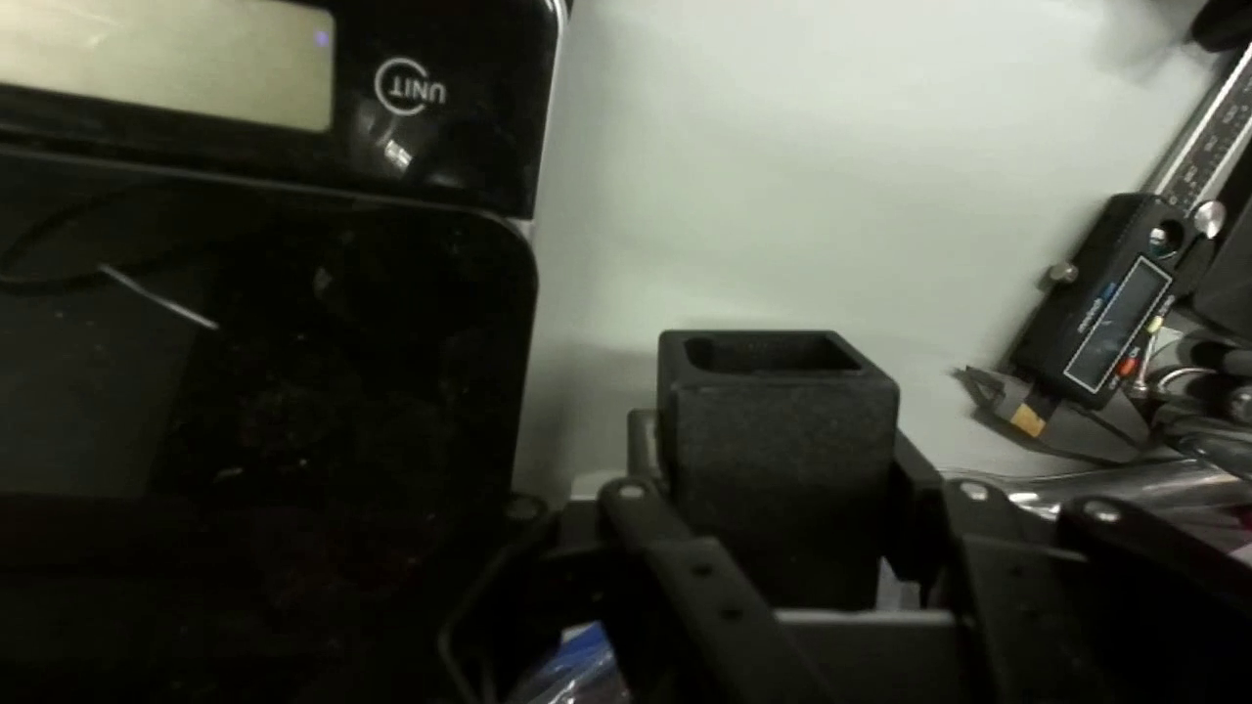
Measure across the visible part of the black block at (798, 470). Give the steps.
True size ~ 4.4 cm
Endpoints: (666, 470), (889, 470)
Size in the image = 889 - 666 = 223 px
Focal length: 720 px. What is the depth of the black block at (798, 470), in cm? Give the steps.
Depth = focal length * true size / size in the image = 720 * 4.4 / 223 = 14.2 cm
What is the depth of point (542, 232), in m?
0.189
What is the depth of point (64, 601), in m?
0.150
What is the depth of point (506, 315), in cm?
14.5
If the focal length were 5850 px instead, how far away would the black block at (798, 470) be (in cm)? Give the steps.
Depth = focal length * true size / size in the image = 5850 * 4.4 / 223 = 115.4 cm
